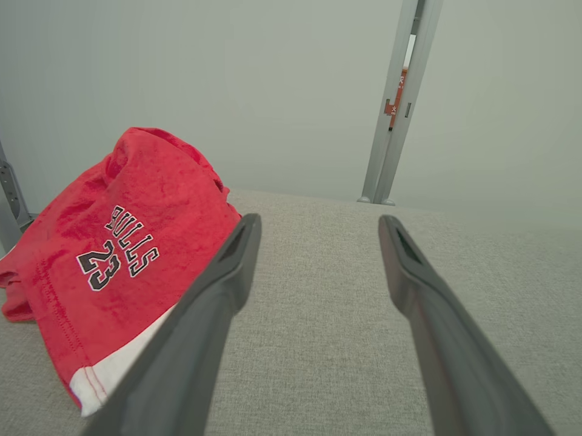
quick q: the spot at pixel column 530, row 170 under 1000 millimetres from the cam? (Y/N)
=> Y
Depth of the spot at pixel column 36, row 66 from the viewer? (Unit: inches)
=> Its depth is about 26.6 inches.
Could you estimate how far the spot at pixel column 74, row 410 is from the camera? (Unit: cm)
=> It's 20.0 centimetres away.
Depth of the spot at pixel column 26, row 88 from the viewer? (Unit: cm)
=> The depth is 70.2 centimetres.
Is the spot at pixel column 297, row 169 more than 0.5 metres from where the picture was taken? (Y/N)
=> Y
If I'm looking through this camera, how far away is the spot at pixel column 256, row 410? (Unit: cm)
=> Roughly 20.6 centimetres.
